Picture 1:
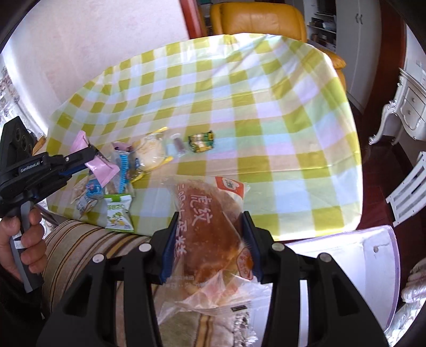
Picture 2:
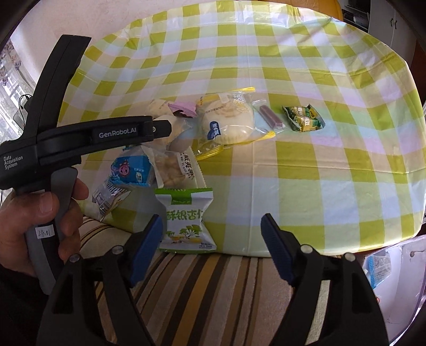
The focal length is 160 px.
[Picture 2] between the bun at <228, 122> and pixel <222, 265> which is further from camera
The bun at <228, 122>.

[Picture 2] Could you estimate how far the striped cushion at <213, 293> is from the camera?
11.0cm.

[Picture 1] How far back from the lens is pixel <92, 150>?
16.5cm.

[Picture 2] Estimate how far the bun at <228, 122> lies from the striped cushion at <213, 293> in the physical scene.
17.3cm.

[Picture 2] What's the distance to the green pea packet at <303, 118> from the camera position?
19.0cm.

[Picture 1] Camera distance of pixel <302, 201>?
22.4cm.

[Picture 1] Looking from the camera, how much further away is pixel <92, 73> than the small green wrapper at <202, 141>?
35.9cm.

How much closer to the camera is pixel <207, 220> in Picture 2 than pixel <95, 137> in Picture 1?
29.1cm.

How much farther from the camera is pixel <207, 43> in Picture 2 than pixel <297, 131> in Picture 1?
6.1cm.

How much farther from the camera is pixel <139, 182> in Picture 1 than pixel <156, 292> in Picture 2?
19.8cm.

